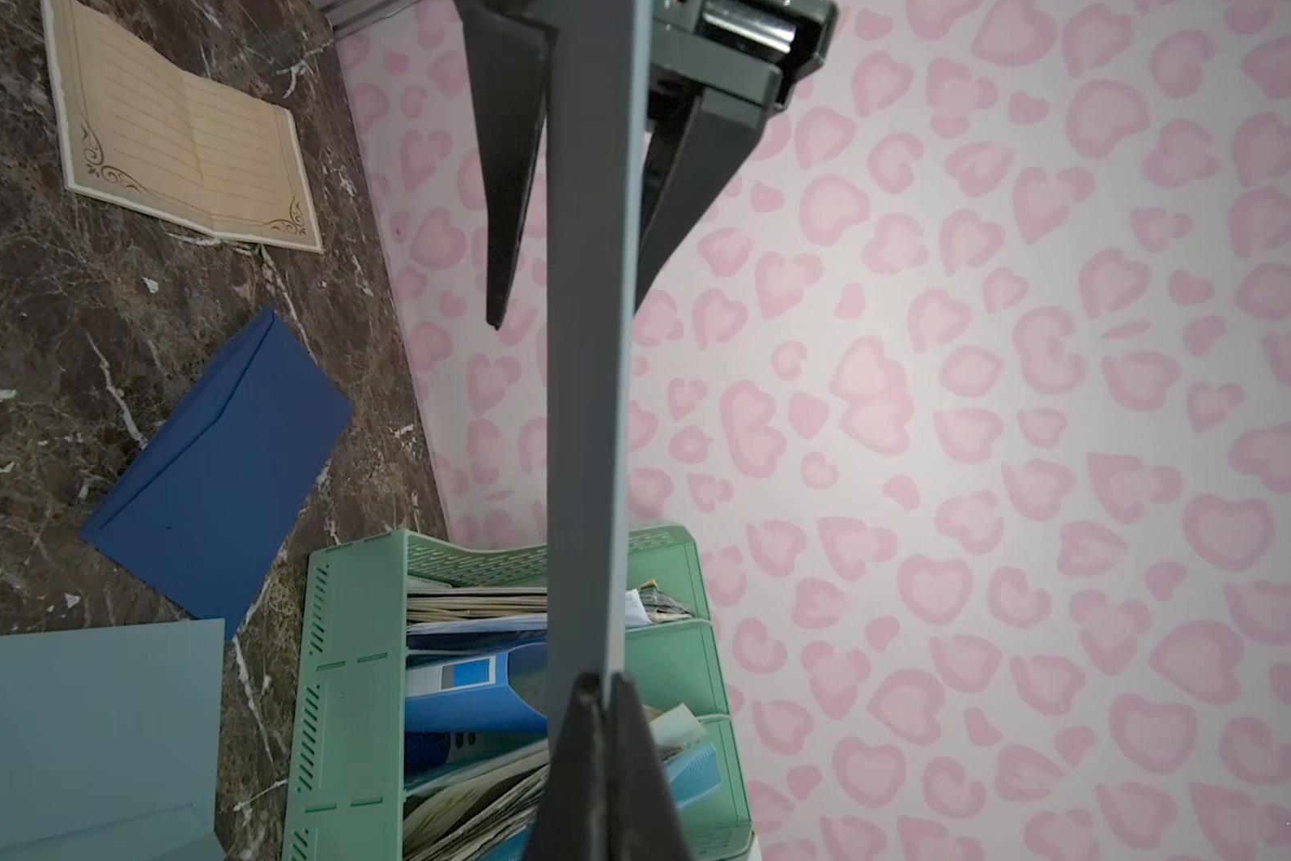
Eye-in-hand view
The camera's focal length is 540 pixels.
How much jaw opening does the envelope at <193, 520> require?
about 11.3 cm
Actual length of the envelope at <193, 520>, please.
about 21.1 cm
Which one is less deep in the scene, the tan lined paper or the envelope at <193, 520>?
the envelope
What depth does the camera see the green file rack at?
about 37.7 cm
